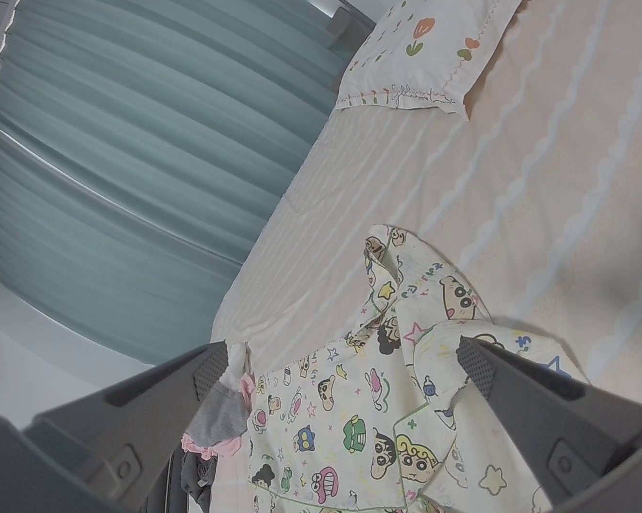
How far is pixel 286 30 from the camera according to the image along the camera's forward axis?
1.04m

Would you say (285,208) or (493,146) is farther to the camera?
(285,208)

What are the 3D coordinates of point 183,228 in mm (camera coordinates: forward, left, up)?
(1535, 913, 162)

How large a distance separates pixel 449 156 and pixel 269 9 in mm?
1442

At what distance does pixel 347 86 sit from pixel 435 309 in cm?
76.8

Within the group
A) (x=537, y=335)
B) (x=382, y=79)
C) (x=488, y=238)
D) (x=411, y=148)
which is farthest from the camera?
(x=382, y=79)

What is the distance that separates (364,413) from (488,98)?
44.0 cm

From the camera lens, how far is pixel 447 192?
11.15 inches

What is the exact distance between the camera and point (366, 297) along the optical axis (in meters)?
0.36

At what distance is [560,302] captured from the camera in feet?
0.46

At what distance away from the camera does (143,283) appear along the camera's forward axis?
5.630 feet

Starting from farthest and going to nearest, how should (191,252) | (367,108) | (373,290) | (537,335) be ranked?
(191,252) > (367,108) > (373,290) > (537,335)

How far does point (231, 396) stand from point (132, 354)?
2.31m

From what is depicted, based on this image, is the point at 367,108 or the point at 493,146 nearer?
the point at 493,146

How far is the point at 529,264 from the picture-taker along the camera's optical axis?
171 millimetres

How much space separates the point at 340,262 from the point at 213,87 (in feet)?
4.30

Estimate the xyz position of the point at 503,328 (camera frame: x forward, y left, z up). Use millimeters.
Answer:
(161, -137, -59)

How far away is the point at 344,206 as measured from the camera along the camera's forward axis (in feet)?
1.76

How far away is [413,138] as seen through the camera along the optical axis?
0.39 m

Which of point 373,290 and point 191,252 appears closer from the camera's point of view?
point 373,290

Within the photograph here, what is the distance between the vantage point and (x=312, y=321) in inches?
18.42

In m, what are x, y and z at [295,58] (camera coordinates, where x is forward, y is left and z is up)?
(1.132, 0.159, 1.095)

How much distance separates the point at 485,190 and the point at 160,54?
5.418 feet
